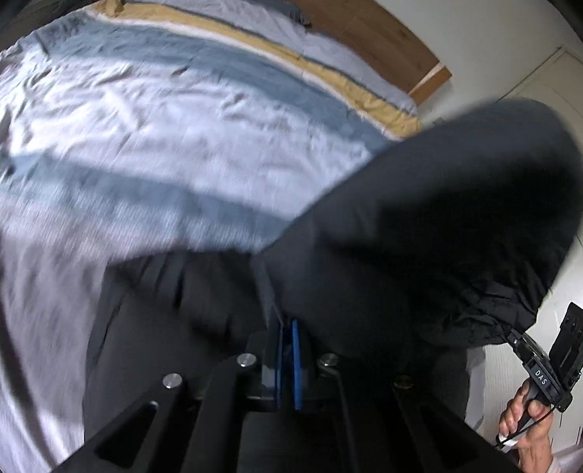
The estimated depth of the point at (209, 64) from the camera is 0.420 m.
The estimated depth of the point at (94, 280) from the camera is 0.152 m.
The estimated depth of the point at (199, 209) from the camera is 0.247 m.
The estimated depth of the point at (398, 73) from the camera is 1.034 m.
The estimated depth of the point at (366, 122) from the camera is 0.771 m.
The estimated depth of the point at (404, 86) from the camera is 1.099 m.
